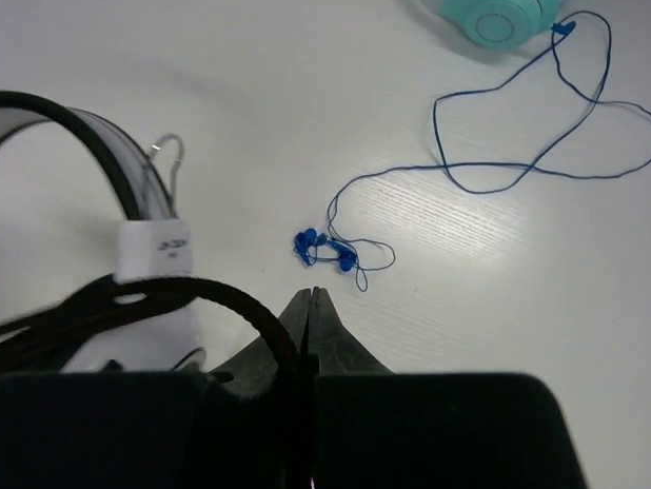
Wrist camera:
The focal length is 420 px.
The distance between the lens and the surface at (644, 348) is 377 millimetres.
Of the surface at (505, 453) and the surface at (592, 409), the one nearer the lens is the surface at (505, 453).
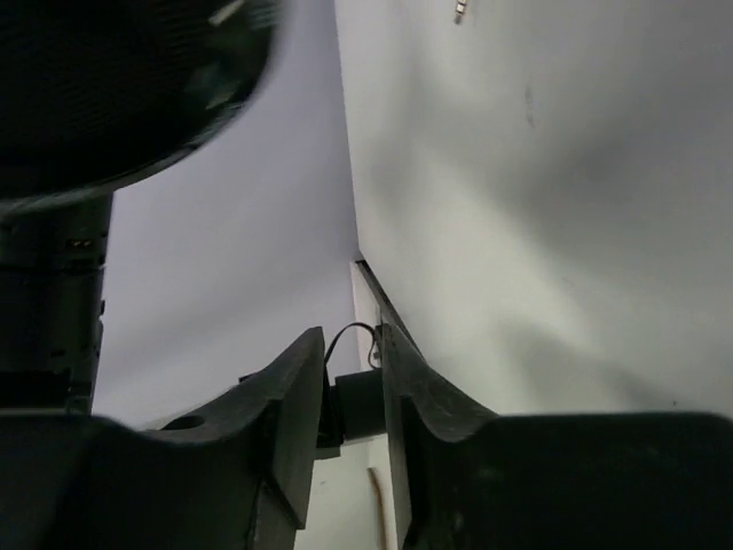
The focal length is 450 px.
The distance between the lens and the surface at (393, 315) is 432 millimetres.
Of the surface at (359, 115) and the surface at (305, 342), the one nearer the lens is the surface at (305, 342).
